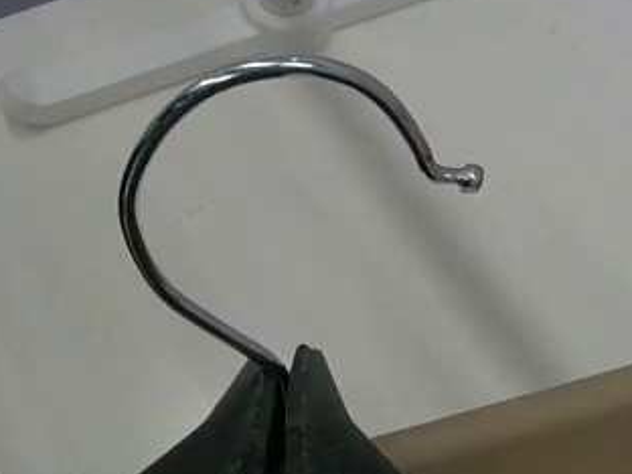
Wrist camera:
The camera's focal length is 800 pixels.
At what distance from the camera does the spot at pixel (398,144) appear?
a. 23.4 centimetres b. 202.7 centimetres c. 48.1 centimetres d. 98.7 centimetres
c.
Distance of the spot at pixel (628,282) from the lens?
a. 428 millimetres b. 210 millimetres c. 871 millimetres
a.
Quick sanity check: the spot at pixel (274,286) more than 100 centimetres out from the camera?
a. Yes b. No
b.
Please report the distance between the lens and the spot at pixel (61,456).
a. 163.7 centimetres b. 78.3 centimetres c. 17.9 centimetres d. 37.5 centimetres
d.
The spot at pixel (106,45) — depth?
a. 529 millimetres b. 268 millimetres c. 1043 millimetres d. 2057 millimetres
a.
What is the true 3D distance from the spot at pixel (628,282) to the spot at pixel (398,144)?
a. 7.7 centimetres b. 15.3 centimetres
b.
